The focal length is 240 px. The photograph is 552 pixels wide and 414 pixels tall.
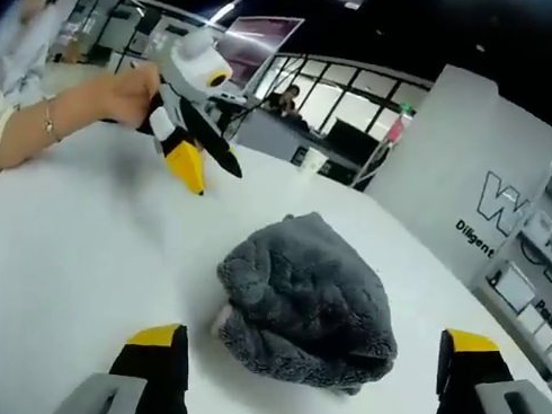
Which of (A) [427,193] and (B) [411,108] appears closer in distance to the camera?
(A) [427,193]

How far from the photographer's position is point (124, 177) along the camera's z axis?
279 millimetres

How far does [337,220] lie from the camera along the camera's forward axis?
0.546 m

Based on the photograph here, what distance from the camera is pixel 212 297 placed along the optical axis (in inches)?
7.78

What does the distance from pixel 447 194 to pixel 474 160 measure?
0.518 meters

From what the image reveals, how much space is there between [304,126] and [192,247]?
8.893 feet

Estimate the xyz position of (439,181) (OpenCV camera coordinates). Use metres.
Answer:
(1.787, -0.318, 2.172)

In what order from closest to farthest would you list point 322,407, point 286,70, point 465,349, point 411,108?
point 465,349 → point 322,407 → point 411,108 → point 286,70

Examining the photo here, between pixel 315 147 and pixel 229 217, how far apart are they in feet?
6.887

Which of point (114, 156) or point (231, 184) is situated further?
point (231, 184)

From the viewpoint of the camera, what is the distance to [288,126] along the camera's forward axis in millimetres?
2384

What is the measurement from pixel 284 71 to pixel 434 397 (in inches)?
272.91

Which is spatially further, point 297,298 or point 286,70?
point 286,70

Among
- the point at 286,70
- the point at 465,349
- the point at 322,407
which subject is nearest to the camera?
the point at 465,349

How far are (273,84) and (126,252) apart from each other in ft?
22.283

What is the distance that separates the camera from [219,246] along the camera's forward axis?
0.868ft

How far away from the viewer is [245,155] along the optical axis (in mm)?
637

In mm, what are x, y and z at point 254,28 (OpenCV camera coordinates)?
(-81, -510, 542)

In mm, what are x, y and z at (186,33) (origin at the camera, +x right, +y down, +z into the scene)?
(-112, -202, 210)

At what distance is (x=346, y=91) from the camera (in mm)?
4189

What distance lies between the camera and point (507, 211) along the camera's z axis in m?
1.556

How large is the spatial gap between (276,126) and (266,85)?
4.656m

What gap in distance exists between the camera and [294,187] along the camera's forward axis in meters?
0.605
